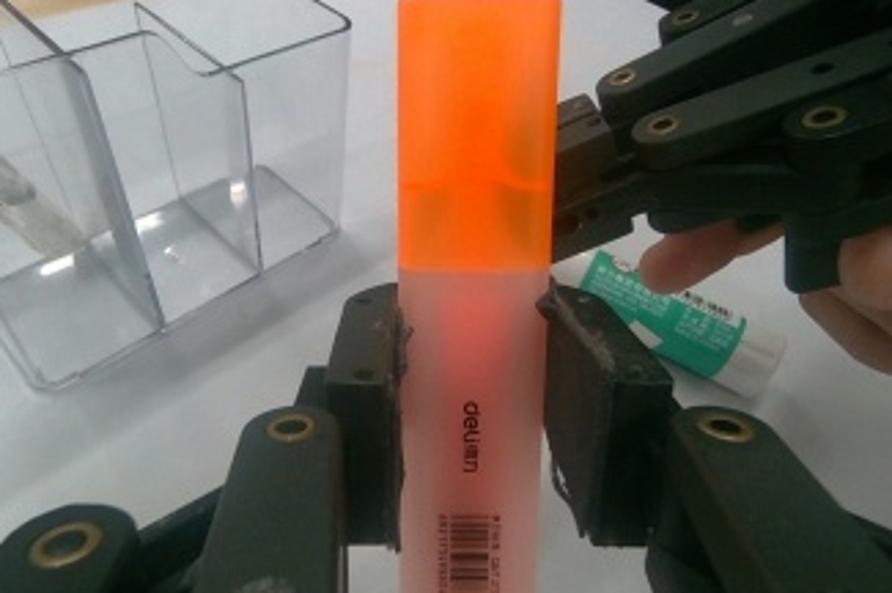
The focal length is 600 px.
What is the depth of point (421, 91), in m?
0.084
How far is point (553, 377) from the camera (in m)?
0.091
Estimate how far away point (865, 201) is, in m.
0.102
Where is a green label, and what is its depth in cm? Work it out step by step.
Position in the image: (682, 325)
Opposite edges: (585, 277), (732, 351)
Span in the image = sqrt((732 - 585)^2 + (351 - 277)^2) = 165 px
Actual span: about 5.6 cm
Depth = focal length * actual span / span in the image = 600 * 5.6 / 165 = 20.4 cm
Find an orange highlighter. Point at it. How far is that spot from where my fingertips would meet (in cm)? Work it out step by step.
Where the fingertips would meet: pixel (463, 360), depth: about 11.2 cm
Orange highlighter: pixel (476, 42), depth: about 8.2 cm
Ahead = object depth - fingertip depth = 8.2 - 11.2 = -3.0 cm
Right of the fingertips: about -0.1 cm
Down from the fingertips: about -4.6 cm
Total distance = sqrt(ahead^2 + right^2 + down^2) = sqrt((-3.0)^2 + (-0.1)^2 + (-4.6)^2) = 5.5 cm
